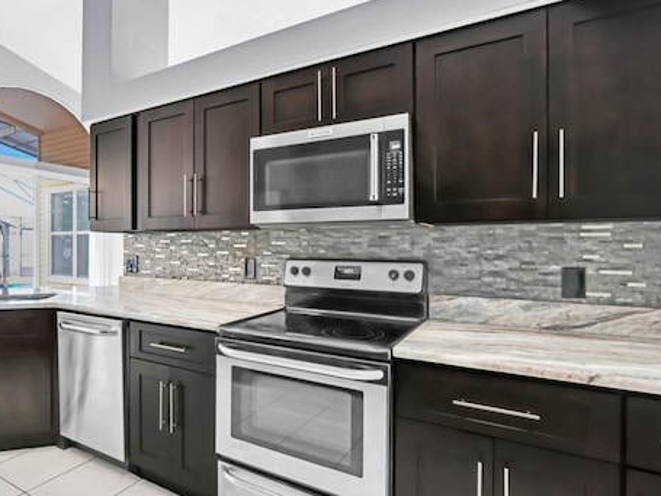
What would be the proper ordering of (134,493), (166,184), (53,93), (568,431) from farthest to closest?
(53,93)
(166,184)
(134,493)
(568,431)

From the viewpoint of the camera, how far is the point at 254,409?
5.91 ft

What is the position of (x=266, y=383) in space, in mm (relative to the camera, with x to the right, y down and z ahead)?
(-269, 551, 1776)

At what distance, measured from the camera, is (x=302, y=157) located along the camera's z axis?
2081mm

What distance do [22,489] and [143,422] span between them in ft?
2.22

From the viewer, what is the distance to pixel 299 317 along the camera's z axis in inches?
86.4

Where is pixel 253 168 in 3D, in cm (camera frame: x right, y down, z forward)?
(-40, -41, 221)

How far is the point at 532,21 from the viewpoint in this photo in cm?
168

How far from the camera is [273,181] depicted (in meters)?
2.16

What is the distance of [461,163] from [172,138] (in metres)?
1.69

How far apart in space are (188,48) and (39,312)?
236 cm

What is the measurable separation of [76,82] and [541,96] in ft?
16.6

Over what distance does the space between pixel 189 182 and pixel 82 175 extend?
12.1 ft

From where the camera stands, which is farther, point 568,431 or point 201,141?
point 201,141

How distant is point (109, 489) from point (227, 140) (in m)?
1.91

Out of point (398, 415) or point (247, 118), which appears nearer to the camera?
point (398, 415)

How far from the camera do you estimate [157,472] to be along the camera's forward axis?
6.93ft

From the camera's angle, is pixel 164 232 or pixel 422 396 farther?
pixel 164 232

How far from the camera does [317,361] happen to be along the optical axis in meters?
1.64

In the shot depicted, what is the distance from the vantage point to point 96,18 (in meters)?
2.83

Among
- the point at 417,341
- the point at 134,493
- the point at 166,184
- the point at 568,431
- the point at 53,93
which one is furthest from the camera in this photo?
the point at 53,93

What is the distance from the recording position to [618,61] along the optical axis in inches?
62.3

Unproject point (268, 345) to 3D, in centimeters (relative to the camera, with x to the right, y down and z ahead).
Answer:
(-26, 39, 174)
